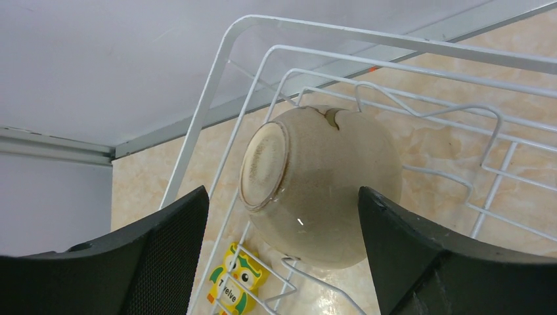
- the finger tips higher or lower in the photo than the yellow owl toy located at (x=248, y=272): higher
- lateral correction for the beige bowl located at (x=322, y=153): right
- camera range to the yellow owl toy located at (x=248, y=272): 28 cm
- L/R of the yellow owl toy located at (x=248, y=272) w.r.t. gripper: left
